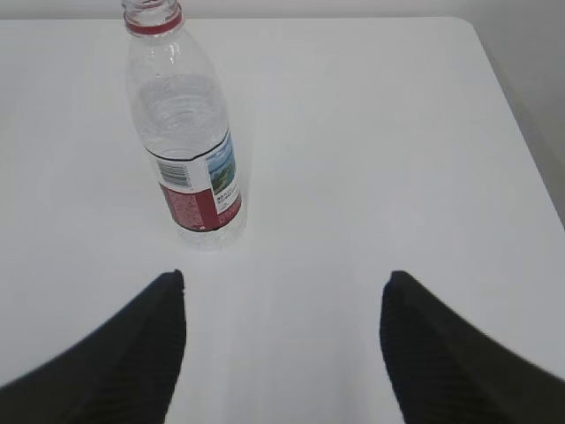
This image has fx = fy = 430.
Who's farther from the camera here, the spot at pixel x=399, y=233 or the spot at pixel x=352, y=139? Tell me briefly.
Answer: The spot at pixel x=352, y=139 lies farther out.
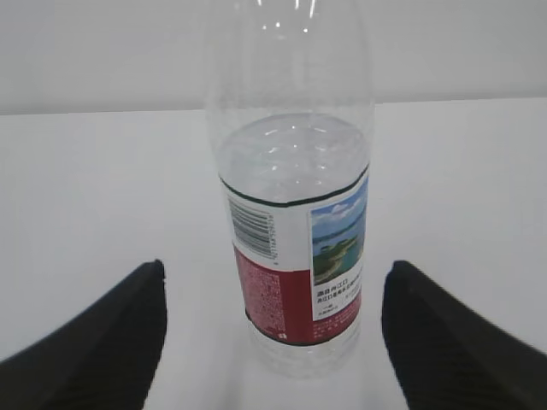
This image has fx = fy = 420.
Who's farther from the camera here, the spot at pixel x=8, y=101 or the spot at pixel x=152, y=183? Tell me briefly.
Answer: The spot at pixel x=8, y=101 lies farther out.
